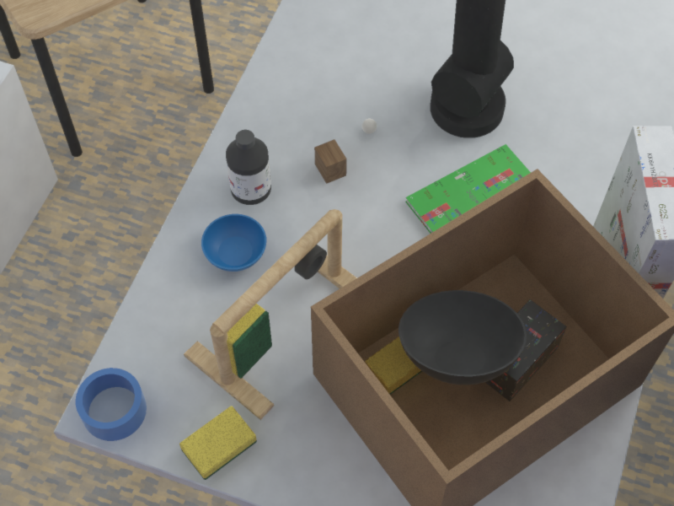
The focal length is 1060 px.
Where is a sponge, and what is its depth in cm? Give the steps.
Position in the image: (393, 366)
Edge pixels: (381, 349), (405, 383)
Size in pixels = sqrt((405 - 381)^2 + (383 - 349)^2) = 42 px
Real size: about 6.2 cm
Depth = focal length * real size / size in pixels = 1060 * 6.2 / 42 = 156.5 cm
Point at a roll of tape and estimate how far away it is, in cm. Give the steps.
Position in the image: (104, 383)
Edge pixels: (95, 372), (127, 436)
Size in pixels = sqrt((127 - 95)^2 + (436 - 372)^2) = 72 px
Real size: about 10.6 cm
Depth = focal length * real size / size in pixels = 1060 * 10.6 / 72 = 156.1 cm
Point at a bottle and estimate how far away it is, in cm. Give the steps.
Position in the image: (248, 169)
Edge pixels: (227, 169), (269, 165)
Size in pixels = sqrt((269 - 227)^2 + (169 - 165)^2) = 42 px
Real size: about 6.6 cm
Depth = focal length * real size / size in pixels = 1060 * 6.6 / 42 = 166.6 cm
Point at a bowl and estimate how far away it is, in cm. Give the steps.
Position in the image: (462, 336)
Edge pixels: (399, 337), (526, 337)
Size in pixels = 526 - 399 = 127 px
Real size: about 17.9 cm
Depth = focal length * real size / size in pixels = 1060 * 17.9 / 127 = 149.4 cm
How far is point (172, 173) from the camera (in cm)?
265.0
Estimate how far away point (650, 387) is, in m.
2.360
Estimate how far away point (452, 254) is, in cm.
156.7
